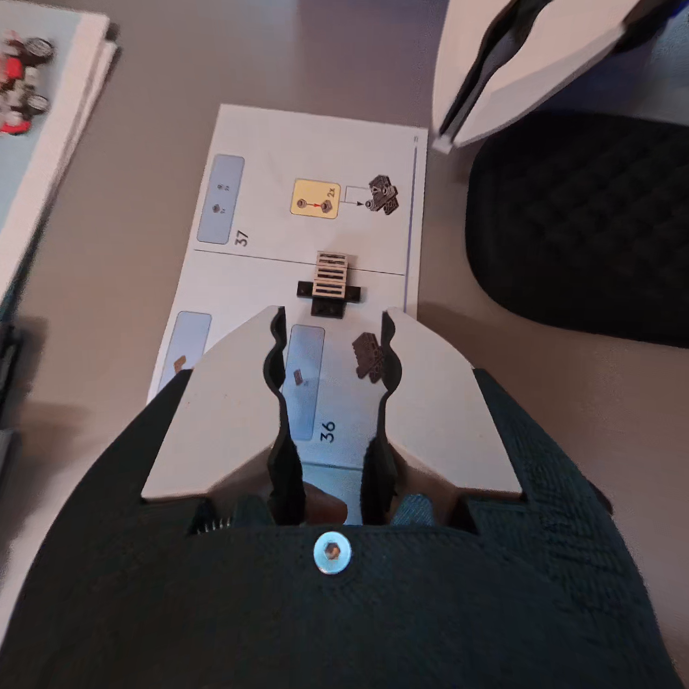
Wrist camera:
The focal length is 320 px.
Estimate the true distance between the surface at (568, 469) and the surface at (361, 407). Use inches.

Approximately 3.8 in

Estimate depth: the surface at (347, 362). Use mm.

Approximately 161 mm

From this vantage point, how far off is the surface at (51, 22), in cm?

Approximately 18.3 cm

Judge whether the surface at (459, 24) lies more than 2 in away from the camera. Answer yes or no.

Yes

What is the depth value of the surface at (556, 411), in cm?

Approximately 16.5 cm

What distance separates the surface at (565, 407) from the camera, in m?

Approximately 0.165 m

